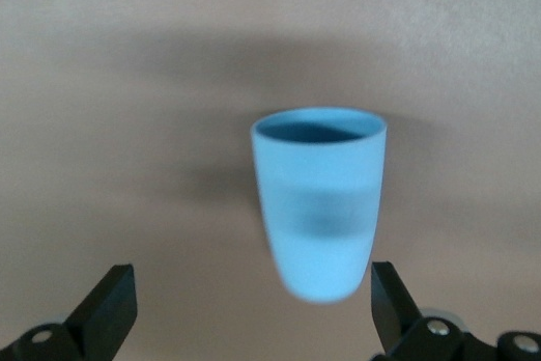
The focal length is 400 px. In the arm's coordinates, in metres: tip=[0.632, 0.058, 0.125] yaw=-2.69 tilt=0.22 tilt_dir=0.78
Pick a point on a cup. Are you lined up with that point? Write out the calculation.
Cup: pixel (320, 200)
Where the gripper would land: (282, 211)
Error right in the picture ≈ 0.021 m
Error up in the picture ≈ 0.010 m
Picture right, in the arm's axes = (cos(yaw), sin(yaw)) = (cos(-2.69), sin(-2.69)) = (-0.900, -0.436)
Picture up, in the arm's axes = (-sin(yaw), cos(yaw)) = (0.436, -0.900)
Move = error right · picture right + error up · picture up = 0.021 · (-0.900, -0.436) + 0.010 · (0.436, -0.900) = (-0.015, -0.018) m
Target = tip + move = (0.632, 0.058) + (-0.015, -0.018) = (0.617, 0.040) m
Length of the move = √((-0.015)² + (-0.018)²) = 0.023 m
Lined up (within 0.02 m)? 0.023 ≥ 0.02, so no
